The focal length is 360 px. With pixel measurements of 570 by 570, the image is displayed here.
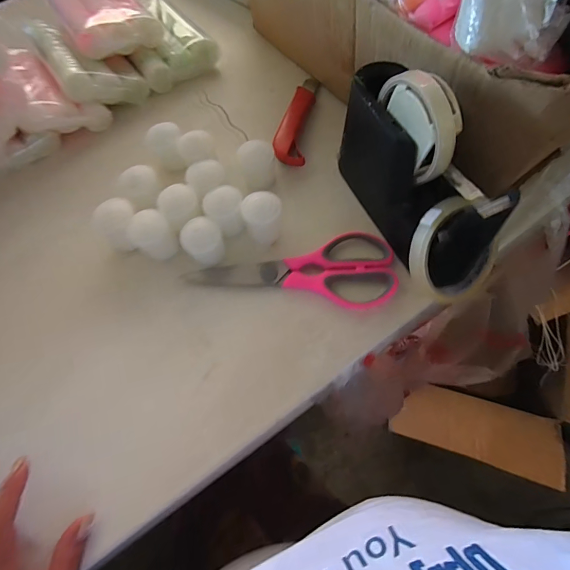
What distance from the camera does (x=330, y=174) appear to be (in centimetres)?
39.7

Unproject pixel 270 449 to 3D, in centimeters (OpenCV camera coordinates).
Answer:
(-1.7, 19.8, 43.2)

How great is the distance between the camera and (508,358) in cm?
45.4

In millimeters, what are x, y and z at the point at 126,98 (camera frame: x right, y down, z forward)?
(-199, -235, 450)

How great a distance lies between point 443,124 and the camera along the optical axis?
0.844 ft

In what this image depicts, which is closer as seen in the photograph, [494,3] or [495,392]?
[494,3]

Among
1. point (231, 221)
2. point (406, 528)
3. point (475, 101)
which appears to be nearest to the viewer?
point (406, 528)

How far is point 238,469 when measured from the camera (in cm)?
41.5

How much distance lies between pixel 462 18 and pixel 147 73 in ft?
1.20

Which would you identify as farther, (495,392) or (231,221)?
(495,392)

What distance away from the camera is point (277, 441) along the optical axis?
44.4cm

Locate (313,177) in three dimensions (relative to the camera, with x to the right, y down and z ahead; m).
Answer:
(0.031, -0.119, 0.397)

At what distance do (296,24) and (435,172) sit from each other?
282 millimetres

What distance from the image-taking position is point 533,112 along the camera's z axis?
259 millimetres

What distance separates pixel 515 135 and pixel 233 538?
18.26 inches

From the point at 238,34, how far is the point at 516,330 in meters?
0.55

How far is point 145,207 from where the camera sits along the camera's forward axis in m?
0.38

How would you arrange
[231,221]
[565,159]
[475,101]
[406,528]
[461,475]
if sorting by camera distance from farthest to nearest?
[461,475] > [565,159] > [231,221] > [475,101] > [406,528]

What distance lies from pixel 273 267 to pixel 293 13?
0.996 feet

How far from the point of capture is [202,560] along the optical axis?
0.37 metres

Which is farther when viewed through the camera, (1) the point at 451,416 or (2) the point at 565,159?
(1) the point at 451,416

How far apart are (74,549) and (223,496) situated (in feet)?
0.55

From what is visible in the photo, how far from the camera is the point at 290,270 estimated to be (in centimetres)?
34.4
